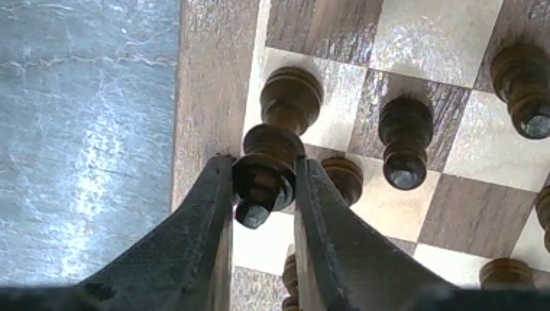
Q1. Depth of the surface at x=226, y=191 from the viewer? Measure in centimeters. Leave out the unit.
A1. 11.9

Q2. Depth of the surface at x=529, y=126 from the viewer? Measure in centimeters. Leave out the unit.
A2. 14.7

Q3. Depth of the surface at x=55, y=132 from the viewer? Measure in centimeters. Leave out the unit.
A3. 24.3

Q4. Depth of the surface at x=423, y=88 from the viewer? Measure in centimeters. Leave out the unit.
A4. 17.6

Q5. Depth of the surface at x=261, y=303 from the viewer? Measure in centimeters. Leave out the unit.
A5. 24.4

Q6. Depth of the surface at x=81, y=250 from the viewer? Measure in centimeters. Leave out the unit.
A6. 28.3

